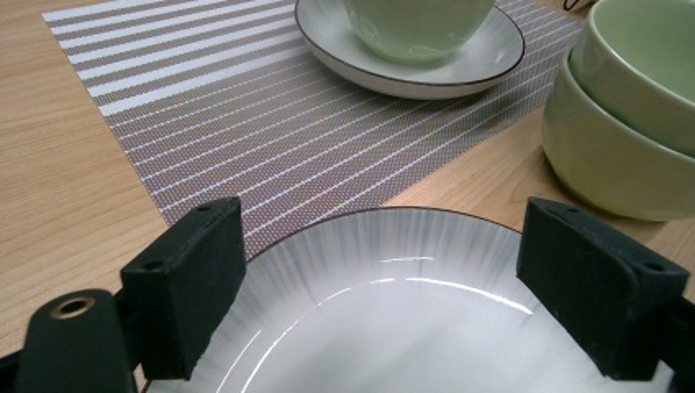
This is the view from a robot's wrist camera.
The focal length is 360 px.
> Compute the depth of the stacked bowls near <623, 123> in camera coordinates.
16 cm
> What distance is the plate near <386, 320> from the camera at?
15 cm
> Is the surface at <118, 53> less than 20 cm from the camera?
no
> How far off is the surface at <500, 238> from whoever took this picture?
15 cm
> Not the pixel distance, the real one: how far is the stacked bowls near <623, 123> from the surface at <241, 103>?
22 cm
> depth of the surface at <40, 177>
19 cm
